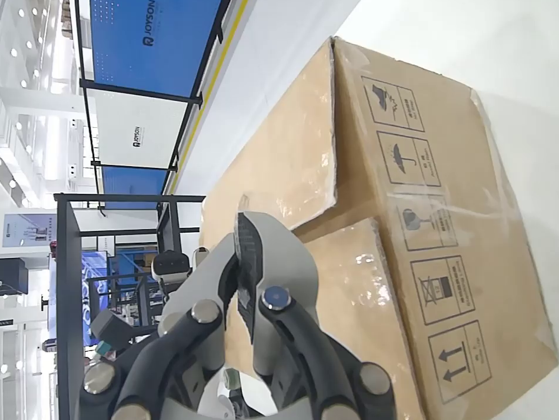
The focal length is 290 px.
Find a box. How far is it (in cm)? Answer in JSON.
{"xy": [374, 155], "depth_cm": 15.9}
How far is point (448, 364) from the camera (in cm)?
14.4
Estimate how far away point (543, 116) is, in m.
0.20
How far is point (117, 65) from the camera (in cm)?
238.9
